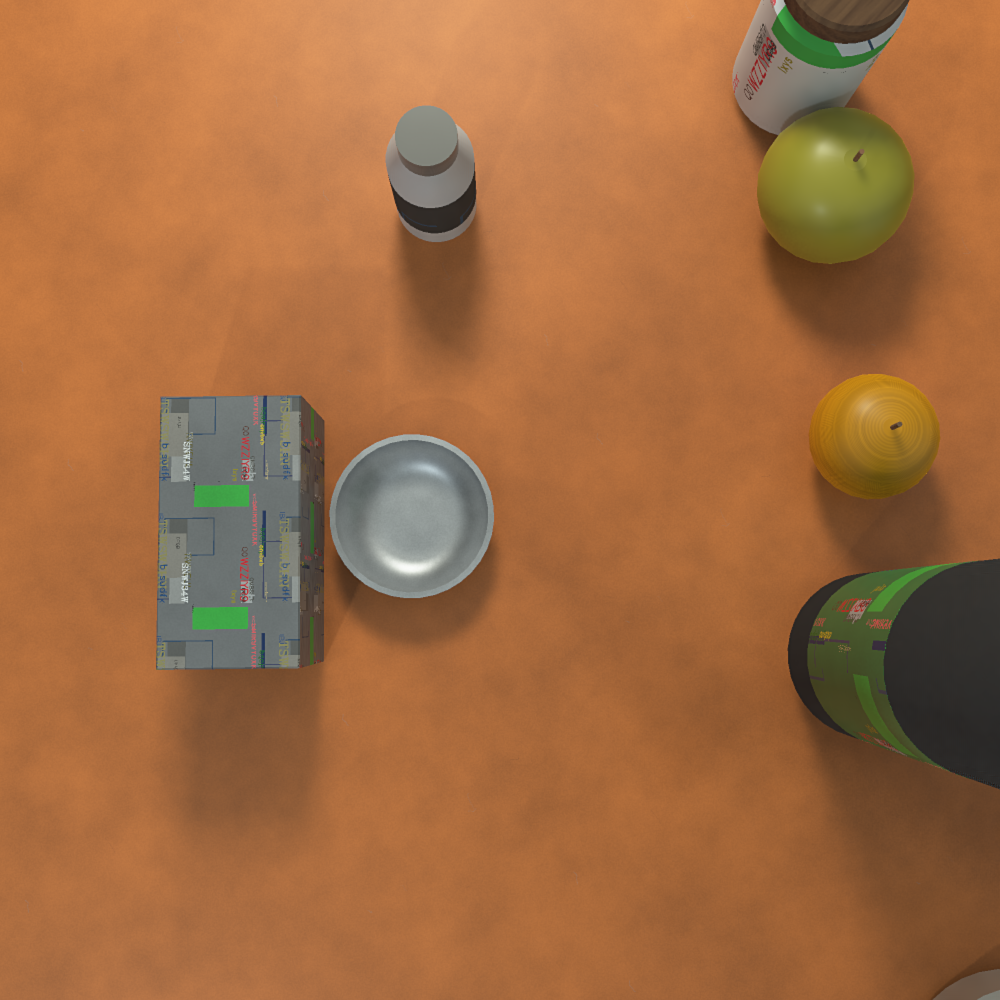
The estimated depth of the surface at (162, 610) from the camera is 21.4 inches.
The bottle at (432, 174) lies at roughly 22.0 inches from the camera.
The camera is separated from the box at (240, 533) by 21.5 inches.
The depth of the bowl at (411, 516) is 24.4 inches.
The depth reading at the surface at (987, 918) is 23.8 inches.
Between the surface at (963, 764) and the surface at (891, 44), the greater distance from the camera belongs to the surface at (891, 44).
